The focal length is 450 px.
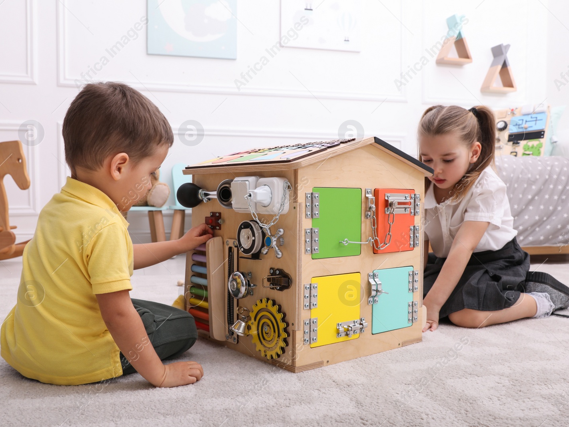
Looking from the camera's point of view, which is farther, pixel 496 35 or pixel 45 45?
pixel 496 35

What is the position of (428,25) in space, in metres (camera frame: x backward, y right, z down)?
(-2.93, 0.93, -1.22)

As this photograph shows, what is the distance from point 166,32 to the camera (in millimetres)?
2447

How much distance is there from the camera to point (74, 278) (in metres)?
0.69

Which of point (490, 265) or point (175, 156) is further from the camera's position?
point (175, 156)

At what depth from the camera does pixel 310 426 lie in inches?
23.9

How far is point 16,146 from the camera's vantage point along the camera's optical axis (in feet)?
6.30

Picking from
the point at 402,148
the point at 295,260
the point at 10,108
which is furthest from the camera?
the point at 402,148

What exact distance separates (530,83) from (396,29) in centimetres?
113

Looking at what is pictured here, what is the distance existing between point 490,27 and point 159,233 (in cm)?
259

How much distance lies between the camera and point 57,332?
27.4 inches

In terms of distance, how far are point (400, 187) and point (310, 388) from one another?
0.46 m

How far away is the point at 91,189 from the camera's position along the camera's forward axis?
0.71 m

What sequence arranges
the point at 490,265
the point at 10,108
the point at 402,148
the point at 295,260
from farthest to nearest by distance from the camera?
the point at 402,148
the point at 10,108
the point at 490,265
the point at 295,260

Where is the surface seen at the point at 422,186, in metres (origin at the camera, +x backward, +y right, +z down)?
(-1.01, 0.31, -0.06)

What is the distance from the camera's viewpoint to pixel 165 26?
96.2 inches

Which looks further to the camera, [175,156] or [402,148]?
[402,148]

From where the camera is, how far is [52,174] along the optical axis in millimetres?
2344

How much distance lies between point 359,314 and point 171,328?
14.6 inches

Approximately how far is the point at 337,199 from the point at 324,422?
397 mm

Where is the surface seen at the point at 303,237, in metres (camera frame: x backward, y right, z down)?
(-0.80, 0.03, 0.04)

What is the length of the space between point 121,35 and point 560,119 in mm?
2785

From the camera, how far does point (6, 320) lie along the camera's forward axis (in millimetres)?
779
